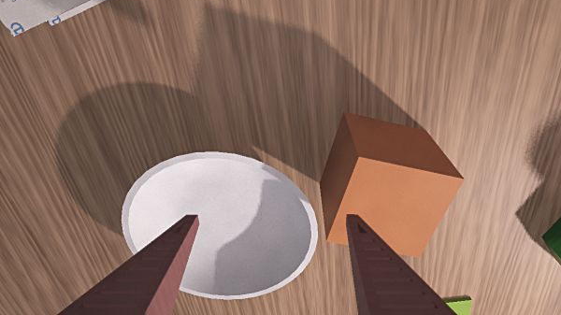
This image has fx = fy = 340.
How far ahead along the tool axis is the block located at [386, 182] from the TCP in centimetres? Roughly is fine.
1 cm
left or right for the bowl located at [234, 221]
left
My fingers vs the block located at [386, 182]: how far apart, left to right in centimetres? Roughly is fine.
4 cm to the right
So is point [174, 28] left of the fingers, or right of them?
left
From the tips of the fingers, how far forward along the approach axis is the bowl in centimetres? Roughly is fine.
5 cm
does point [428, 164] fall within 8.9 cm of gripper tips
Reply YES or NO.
YES
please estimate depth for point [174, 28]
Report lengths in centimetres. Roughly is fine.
13 cm
